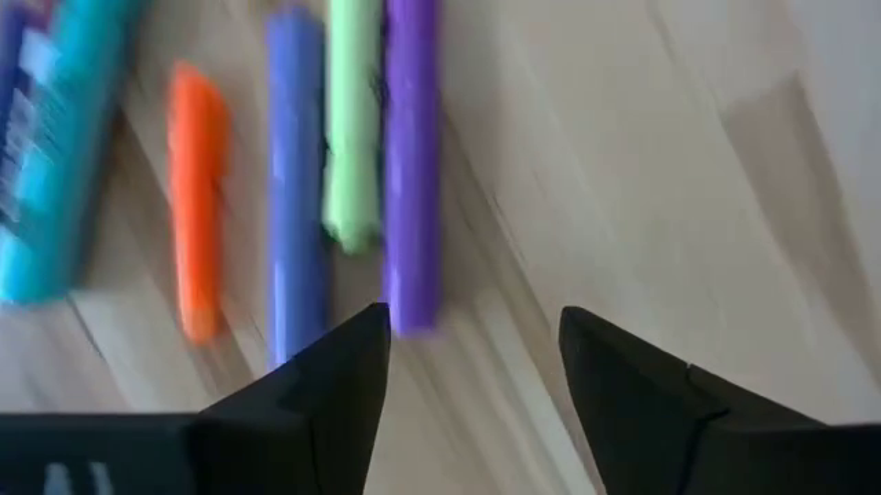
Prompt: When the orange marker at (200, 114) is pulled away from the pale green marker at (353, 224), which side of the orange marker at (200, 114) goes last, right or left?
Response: right

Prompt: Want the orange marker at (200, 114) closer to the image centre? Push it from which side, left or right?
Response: left

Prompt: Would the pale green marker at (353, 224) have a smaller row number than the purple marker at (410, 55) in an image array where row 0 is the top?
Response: no

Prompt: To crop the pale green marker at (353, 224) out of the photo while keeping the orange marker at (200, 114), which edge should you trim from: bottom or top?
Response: bottom

